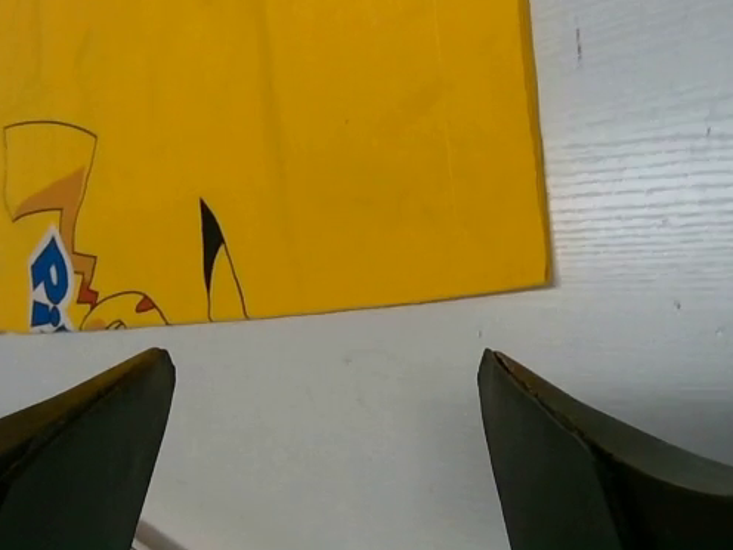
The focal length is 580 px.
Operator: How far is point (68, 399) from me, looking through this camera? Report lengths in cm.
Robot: About 10.3cm.
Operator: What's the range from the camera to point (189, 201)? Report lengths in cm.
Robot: About 38.2cm.
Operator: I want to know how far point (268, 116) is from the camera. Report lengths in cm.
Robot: About 34.2cm.
